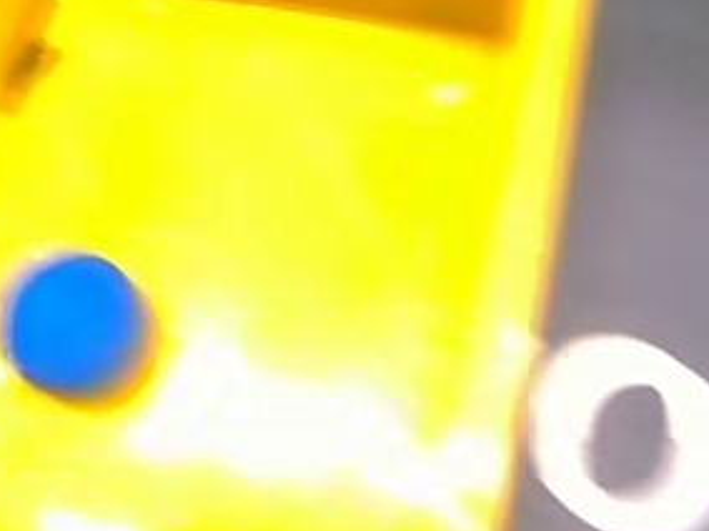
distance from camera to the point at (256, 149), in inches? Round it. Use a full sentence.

The z-distance from the camera to the point at (256, 149) is 8 inches.

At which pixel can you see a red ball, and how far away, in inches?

I can't answer that: there isn't a red ball in the photo.

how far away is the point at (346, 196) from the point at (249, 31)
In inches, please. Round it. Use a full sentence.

The distance of the point at (249, 31) from the point at (346, 196) is about 2 inches.

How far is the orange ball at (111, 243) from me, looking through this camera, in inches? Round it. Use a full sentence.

I can't tell, because I don't see any orange ball.

